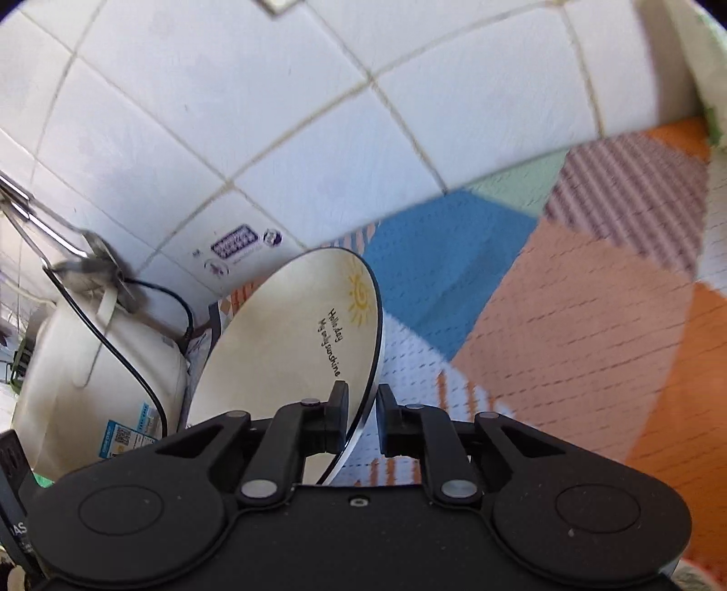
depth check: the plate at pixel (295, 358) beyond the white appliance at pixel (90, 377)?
Nope
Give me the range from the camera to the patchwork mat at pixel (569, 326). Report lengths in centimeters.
Approx. 16.5 centimeters
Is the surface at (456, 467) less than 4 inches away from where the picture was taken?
Yep
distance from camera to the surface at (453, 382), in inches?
Approx. 7.9 inches
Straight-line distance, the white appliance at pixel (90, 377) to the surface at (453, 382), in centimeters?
Approx. 35.0 centimeters
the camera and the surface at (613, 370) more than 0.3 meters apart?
Nope
